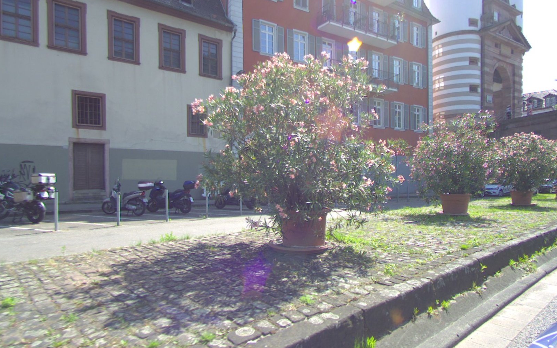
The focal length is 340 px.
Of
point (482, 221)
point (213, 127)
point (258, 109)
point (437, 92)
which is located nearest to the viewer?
point (258, 109)

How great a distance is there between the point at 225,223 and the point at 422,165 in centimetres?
635

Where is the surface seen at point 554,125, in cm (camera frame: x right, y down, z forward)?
(2320, -389, 2959)

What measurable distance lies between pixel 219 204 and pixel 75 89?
14293mm

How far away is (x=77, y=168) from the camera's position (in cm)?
1555

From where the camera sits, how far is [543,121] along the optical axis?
30091mm

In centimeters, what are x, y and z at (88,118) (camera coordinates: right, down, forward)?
(-896, -253, 1590)

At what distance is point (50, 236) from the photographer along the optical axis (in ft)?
27.6

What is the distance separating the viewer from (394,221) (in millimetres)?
8368

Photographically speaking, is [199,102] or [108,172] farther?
[108,172]

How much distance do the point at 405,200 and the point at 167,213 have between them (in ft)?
58.8

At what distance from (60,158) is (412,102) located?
2690 cm

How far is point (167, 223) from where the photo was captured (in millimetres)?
11188

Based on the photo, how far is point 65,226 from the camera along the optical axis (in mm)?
10158

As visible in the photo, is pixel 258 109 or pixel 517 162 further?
pixel 517 162

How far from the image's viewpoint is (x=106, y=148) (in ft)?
53.2

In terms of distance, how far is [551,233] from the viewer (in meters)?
7.03

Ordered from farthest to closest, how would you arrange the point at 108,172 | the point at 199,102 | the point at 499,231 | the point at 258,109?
the point at 108,172 → the point at 499,231 → the point at 199,102 → the point at 258,109

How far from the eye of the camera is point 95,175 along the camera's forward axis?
1602 centimetres

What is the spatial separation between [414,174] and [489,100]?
29.7 meters

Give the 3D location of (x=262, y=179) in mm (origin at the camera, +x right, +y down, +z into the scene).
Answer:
(-187, 61, 3869)

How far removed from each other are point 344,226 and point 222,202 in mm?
3629

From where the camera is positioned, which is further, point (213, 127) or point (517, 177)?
point (517, 177)
